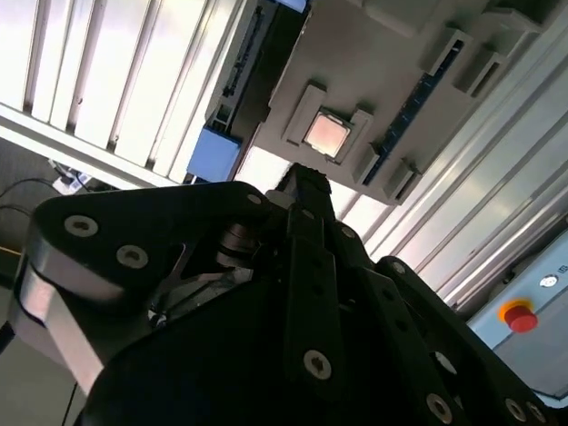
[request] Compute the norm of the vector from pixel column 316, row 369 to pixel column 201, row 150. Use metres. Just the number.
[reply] 0.137
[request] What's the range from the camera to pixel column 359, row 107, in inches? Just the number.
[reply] 12.4
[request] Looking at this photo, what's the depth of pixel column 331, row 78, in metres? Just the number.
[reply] 0.302
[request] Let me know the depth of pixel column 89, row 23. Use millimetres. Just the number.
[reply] 294
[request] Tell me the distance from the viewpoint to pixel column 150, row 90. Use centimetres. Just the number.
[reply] 32.3
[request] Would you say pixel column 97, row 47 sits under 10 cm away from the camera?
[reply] No.
